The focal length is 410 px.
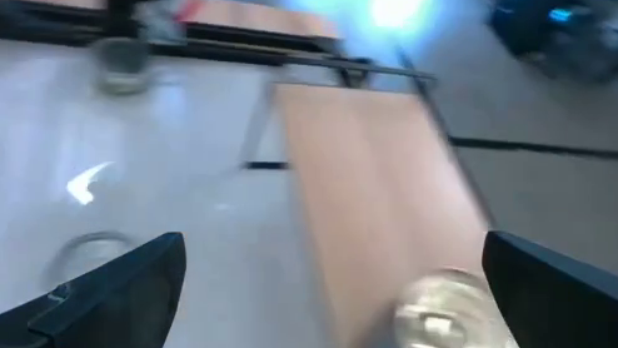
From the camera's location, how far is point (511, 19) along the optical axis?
10.074 feet

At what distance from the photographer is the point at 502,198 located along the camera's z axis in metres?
1.984

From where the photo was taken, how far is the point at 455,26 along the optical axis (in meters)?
3.055

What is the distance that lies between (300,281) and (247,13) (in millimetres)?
541

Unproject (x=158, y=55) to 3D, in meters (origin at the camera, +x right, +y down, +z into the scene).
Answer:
(-0.238, -0.186, 0.641)

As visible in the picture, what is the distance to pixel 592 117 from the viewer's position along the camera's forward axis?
2785 millimetres

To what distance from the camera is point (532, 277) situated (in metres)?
0.088

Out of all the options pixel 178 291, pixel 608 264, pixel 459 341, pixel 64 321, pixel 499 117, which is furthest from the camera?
pixel 499 117

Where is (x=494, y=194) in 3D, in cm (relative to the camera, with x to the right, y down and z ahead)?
(90.8, 10.1, 198.2)

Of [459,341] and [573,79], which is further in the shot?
[573,79]

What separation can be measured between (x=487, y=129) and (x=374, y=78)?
179.7cm

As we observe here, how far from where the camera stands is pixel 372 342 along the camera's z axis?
26.8cm

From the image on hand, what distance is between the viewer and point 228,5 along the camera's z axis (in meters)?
0.780

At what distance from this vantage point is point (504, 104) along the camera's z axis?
254.6 cm

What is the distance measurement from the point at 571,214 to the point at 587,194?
0.825ft

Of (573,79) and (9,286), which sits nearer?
(9,286)

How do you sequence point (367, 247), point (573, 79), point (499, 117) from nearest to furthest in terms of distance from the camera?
point (367, 247), point (499, 117), point (573, 79)

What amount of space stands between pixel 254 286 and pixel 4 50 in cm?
47.7

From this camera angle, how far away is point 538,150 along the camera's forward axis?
7.663ft

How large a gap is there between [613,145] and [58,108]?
122.62 inches

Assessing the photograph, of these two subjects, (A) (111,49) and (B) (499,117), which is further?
(B) (499,117)

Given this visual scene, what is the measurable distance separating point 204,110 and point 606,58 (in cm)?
360.3

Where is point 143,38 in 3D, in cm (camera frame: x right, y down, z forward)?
(-24.3, -19.9, 59.4)
